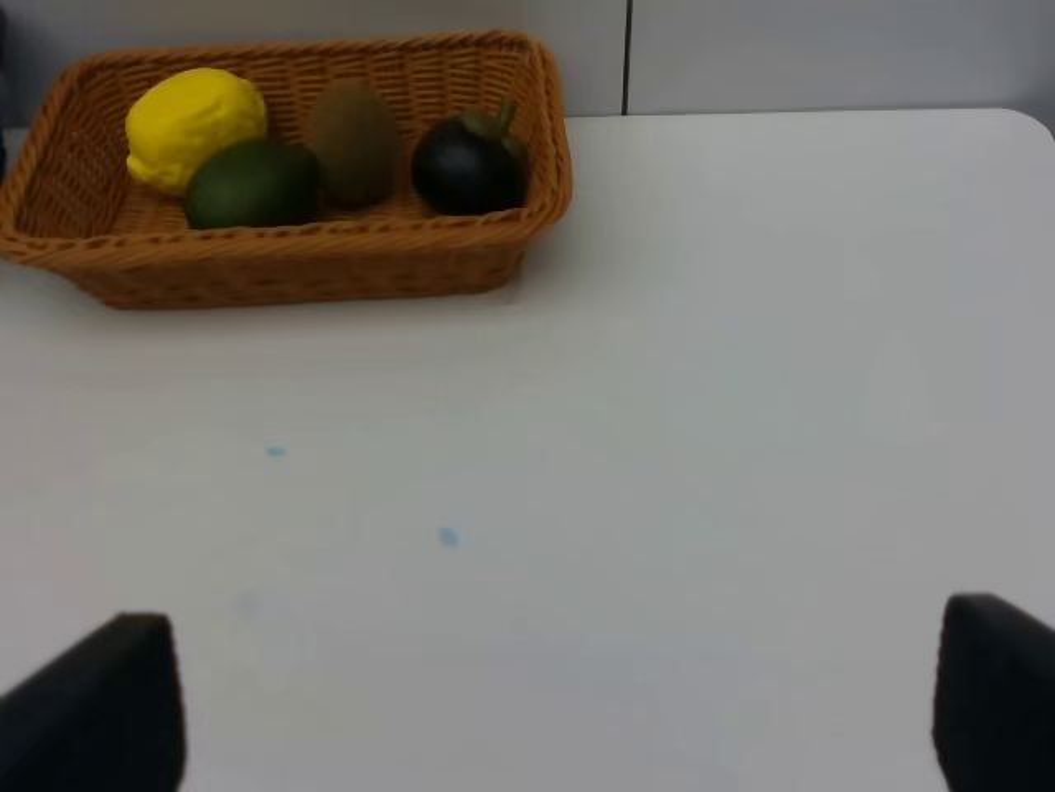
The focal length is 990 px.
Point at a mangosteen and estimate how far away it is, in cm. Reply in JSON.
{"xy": [470, 162], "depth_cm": 54.4}
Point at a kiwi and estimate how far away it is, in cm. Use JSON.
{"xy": [351, 141], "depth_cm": 57.5}
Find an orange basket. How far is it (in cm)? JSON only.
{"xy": [297, 273], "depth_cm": 53.5}
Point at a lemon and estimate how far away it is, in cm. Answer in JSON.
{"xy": [196, 124], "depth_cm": 56.7}
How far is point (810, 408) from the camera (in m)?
0.507
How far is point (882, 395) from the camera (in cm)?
51.2
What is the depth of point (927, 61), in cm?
67.1
